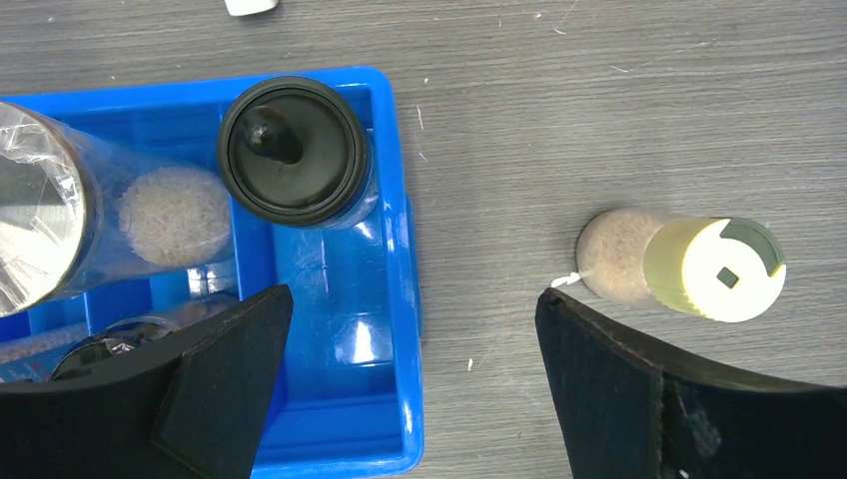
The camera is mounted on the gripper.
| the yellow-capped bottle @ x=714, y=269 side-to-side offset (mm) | 133 right |
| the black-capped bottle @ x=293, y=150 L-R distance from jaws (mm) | 43 left |
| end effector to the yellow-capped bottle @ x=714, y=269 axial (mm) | 30 |
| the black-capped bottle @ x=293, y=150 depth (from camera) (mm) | 158 |
